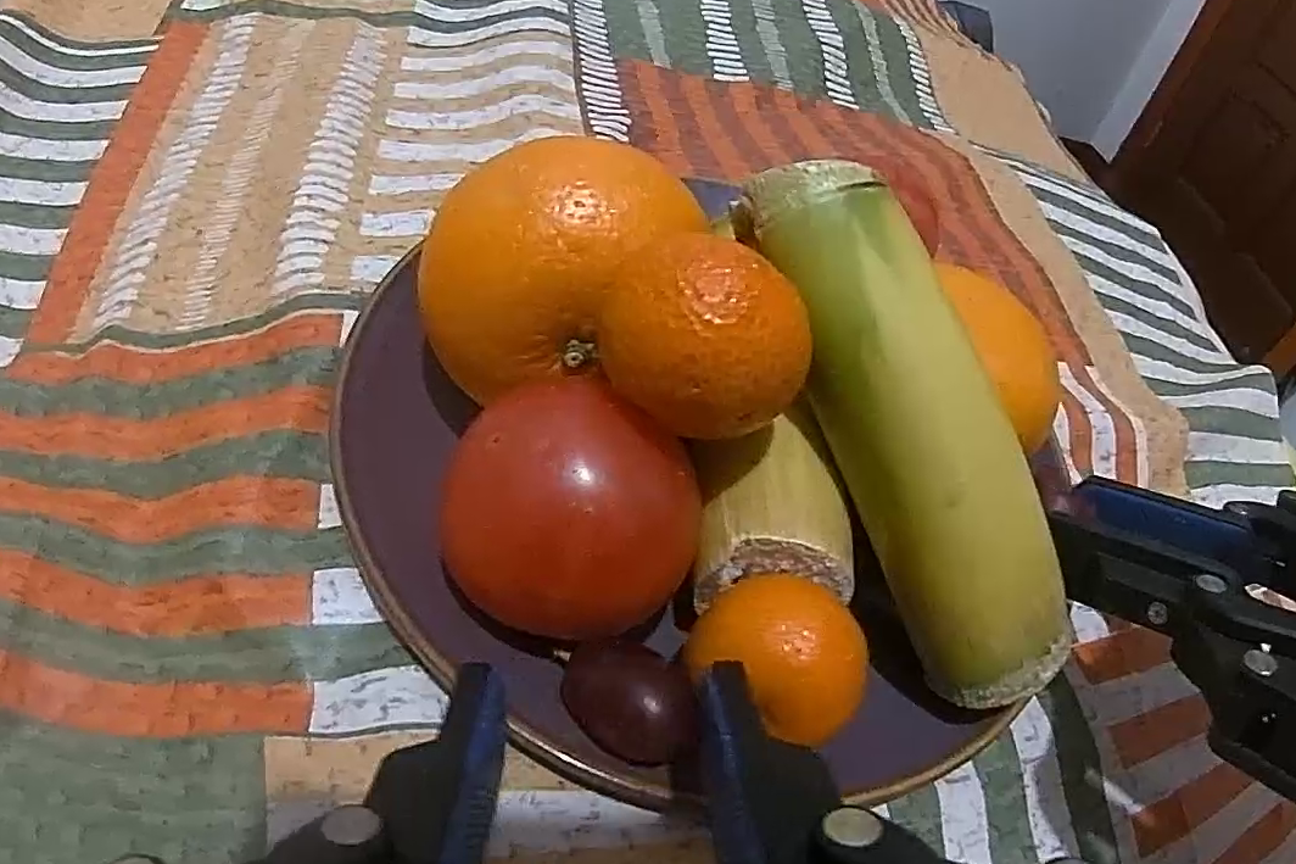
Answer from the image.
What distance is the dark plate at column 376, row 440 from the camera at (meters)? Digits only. 0.159
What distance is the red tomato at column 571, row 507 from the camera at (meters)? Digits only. 0.126
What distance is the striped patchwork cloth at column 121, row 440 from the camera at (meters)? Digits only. 0.165
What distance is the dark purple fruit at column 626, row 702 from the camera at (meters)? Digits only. 0.128
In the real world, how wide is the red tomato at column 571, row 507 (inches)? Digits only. 1.9
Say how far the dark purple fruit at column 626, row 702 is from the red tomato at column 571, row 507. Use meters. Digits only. 0.035
